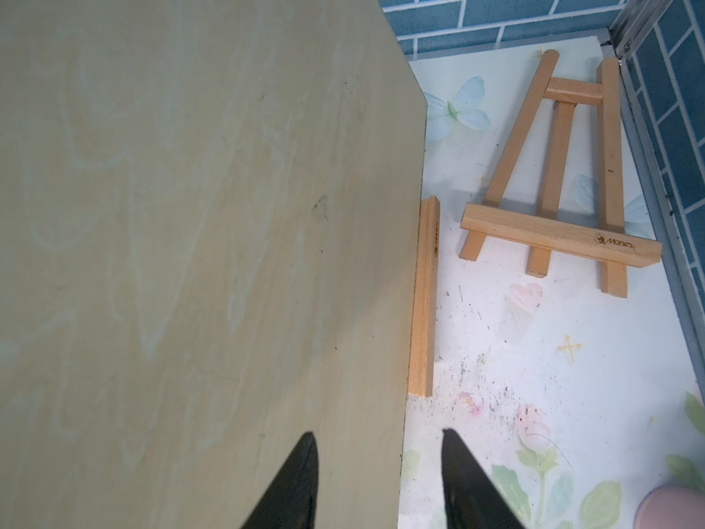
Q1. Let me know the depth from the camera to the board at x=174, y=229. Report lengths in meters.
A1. Around 0.115 m.

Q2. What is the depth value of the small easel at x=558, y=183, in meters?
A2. 0.348 m, roughly.

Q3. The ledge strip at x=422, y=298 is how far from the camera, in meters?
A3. It's roughly 0.299 m from the lens.

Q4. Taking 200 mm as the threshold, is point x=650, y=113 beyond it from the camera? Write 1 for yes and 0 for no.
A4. 1

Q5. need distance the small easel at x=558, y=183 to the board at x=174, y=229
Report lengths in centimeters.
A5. Close to 40.2 cm.

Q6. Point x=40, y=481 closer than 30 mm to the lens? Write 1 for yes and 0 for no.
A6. 0

